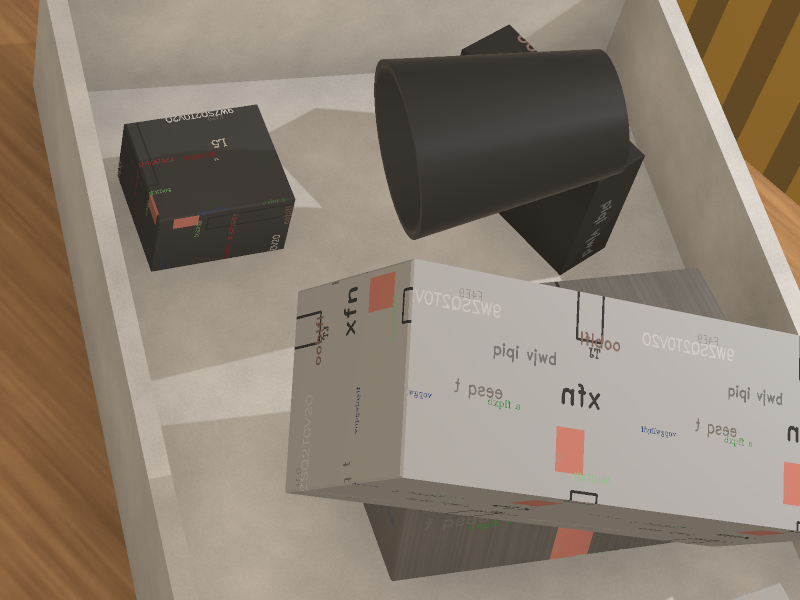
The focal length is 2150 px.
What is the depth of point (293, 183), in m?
1.019
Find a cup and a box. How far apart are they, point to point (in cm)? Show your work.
Cup: pixel (495, 131), depth ≈ 90.3 cm
Box: pixel (544, 408), depth ≈ 75.5 cm
Difference in the image plane ≈ 10.9 cm
Depth difference = 90.3 − 75.5 = 14.8 cm
Distance = √(difference in the image plane² + depth difference²) = √(10.9² + 14.8²) = 18.4 cm
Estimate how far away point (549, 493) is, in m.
0.751
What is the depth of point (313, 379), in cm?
77.7
